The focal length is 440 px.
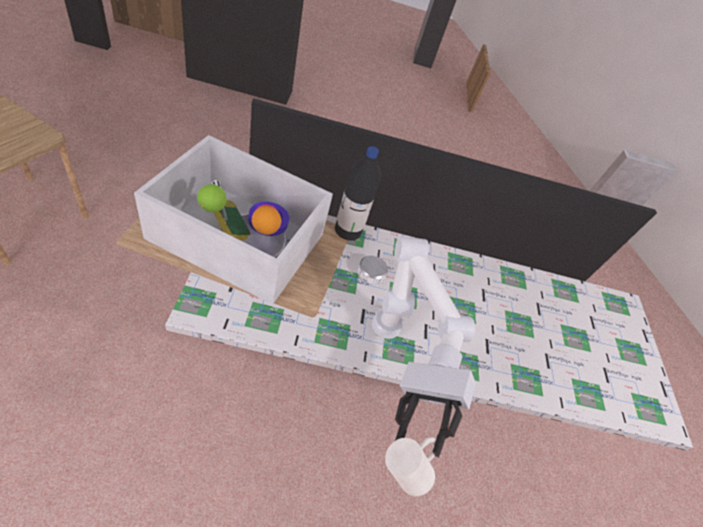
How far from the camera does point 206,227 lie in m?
1.05

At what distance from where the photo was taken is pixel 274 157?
1570 millimetres

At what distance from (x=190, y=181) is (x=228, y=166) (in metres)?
0.12

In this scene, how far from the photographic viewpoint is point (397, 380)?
1117 mm

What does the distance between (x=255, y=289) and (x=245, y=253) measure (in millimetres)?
129

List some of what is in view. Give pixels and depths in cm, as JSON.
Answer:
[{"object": "can", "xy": [373, 270], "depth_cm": 126.7}, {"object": "mug", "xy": [411, 465], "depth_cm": 79.2}, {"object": "bottle", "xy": [358, 196], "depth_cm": 122.5}, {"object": "sponge", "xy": [233, 223], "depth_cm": 119.8}]

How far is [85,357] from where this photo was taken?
1729 mm

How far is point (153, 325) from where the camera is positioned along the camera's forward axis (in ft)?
6.14

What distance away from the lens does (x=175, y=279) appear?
203.2cm

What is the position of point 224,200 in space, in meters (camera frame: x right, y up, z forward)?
(-0.328, 0.162, 1.144)

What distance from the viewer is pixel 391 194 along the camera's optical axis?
1.62 m

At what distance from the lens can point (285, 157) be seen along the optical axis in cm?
156.4

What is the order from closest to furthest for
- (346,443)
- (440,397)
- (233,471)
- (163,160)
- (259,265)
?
(440,397) → (259,265) → (233,471) → (346,443) → (163,160)

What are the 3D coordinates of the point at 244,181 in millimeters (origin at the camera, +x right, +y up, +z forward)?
(-318, 245, 1317)

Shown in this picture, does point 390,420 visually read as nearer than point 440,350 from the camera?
No

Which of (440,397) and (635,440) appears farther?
(635,440)

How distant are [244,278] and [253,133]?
0.61m

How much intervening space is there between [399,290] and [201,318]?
1.616ft
